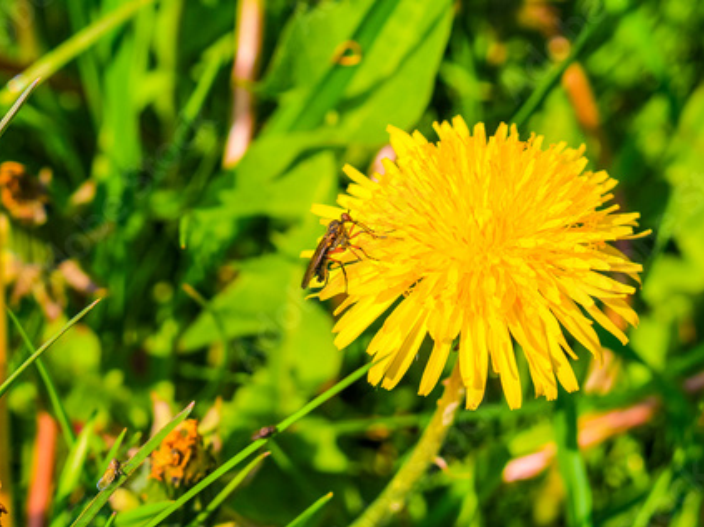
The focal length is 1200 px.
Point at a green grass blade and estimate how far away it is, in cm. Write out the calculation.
Position in the image: (47, 386)
Endpoints: (7, 308), (74, 444)
Apparent size = sqrt((74 - 7)**2 + (444 - 308)**2) = 152 px
Physical size ~ 1.9 cm
Depth = focal length * physical size / apparent size = 1200 * 1.9 / 152 = 15.0 cm
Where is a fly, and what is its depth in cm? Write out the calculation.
Position in the image: (332, 248)
Endpoints: (302, 288), (355, 221)
Apparent size = sqrt((355 - 302)**2 + (288 - 221)**2) = 85 px
Physical size ~ 1.0 cm
Depth = focal length * physical size / apparent size = 1200 * 1.0 / 85 = 14.1 cm
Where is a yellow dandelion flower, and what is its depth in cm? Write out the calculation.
Position in the image: (481, 258)
Endpoints: (335, 255), (641, 268)
Apparent size = sqrt((641 - 335)**2 + (268 - 255)**2) = 306 px
Physical size ~ 3.5 cm
Depth = focal length * physical size / apparent size = 1200 * 3.5 / 306 = 13.7 cm
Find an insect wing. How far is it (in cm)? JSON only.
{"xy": [317, 261], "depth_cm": 14.2}
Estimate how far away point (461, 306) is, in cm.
13.4
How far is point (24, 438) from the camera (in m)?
0.182
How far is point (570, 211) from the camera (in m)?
0.138
